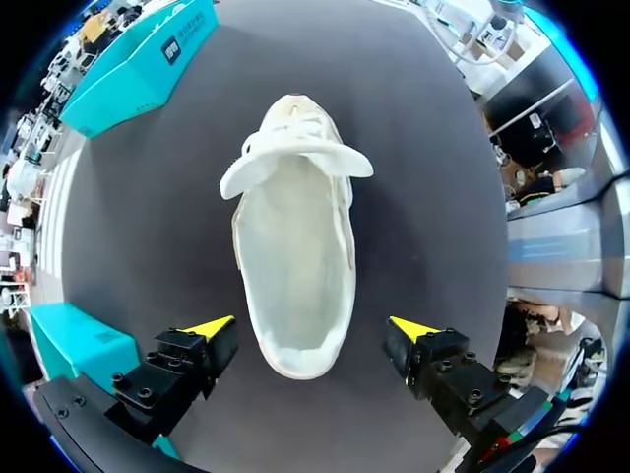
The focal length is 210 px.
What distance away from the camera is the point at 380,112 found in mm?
263

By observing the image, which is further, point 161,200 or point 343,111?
point 343,111

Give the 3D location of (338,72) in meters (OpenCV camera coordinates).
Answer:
(0.044, -0.291, 0.269)

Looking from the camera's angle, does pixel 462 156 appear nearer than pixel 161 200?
No

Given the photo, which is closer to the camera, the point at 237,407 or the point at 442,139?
the point at 237,407

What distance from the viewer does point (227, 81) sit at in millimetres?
258

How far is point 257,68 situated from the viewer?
0.864 ft

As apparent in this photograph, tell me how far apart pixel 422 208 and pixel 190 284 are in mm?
322

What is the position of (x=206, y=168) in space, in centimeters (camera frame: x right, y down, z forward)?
(-14.4, -10.0, 24.3)

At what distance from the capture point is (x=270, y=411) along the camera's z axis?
218 millimetres

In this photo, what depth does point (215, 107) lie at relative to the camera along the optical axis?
0.828 feet

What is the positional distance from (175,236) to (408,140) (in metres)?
0.355

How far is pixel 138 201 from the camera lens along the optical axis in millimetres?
234

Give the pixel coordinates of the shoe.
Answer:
[293,255]

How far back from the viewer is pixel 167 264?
229mm

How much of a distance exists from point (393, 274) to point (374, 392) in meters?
0.173

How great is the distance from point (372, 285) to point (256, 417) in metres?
0.257

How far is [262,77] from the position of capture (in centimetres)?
26.1
